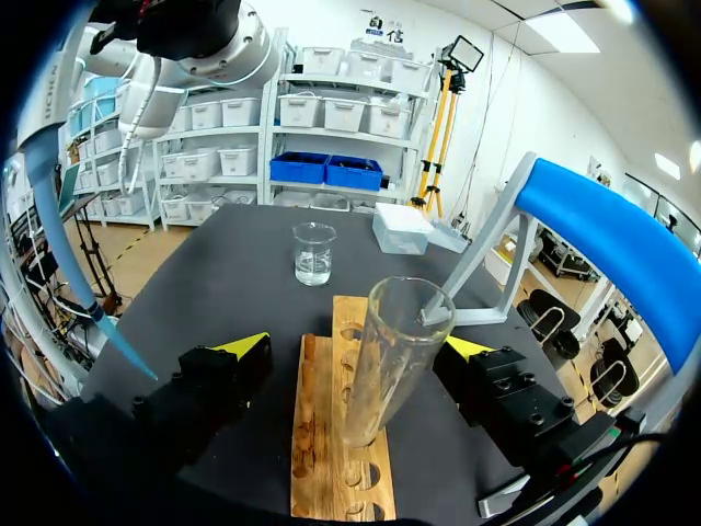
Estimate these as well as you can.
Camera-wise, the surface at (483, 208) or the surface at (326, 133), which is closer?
the surface at (326, 133)
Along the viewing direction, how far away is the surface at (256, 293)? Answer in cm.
about 33 cm
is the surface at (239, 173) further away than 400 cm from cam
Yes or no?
no
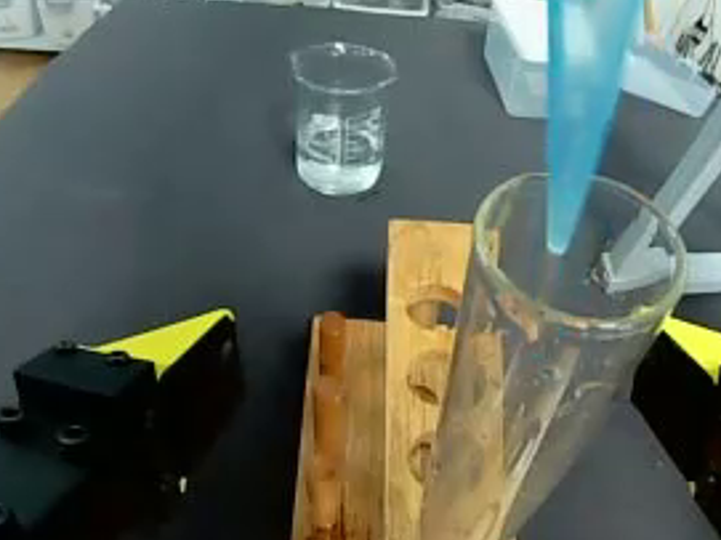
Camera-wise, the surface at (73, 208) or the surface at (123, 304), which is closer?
the surface at (123, 304)
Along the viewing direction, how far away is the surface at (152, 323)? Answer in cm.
about 29 cm
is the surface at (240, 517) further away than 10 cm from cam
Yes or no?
yes
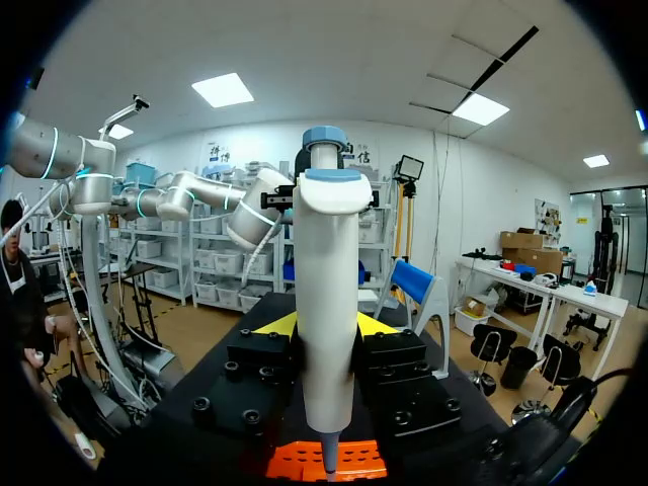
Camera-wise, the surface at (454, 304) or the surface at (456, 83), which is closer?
the surface at (456, 83)
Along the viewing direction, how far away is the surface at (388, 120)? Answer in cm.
about 259 cm
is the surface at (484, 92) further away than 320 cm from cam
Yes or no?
no
